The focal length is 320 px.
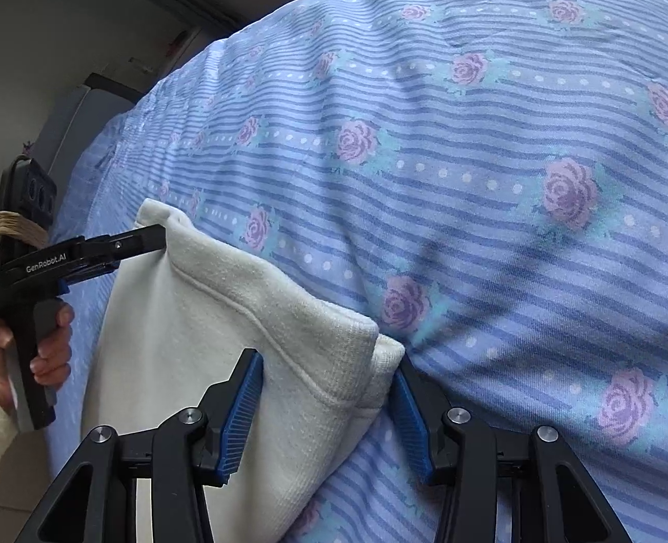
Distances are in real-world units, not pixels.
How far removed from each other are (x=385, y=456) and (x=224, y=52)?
376 mm

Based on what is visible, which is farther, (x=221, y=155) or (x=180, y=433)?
(x=221, y=155)

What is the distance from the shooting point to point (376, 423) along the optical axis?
103 millimetres

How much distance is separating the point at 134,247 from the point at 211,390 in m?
0.147

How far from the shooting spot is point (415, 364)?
9.8cm

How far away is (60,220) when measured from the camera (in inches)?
35.69

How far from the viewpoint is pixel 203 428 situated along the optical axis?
72 millimetres

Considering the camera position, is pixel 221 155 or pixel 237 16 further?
pixel 237 16

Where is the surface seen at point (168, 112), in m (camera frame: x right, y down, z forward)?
(-0.209, -0.205, 0.325)

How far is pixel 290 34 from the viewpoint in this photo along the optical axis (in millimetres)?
176

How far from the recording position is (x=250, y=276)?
0.126 m

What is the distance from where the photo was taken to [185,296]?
162 millimetres

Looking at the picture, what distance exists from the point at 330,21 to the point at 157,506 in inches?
9.06

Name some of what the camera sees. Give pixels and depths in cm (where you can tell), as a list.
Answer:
- cream fleece pants (194, 328): 15.2 cm
- blue floral-striped bedsheet (497, 174)

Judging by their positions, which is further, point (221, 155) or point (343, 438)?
point (221, 155)

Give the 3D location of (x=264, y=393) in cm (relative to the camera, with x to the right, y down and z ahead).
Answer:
(-2.7, 4.8, 11.5)

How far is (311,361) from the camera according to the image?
0.336 feet

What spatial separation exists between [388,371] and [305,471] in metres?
0.048
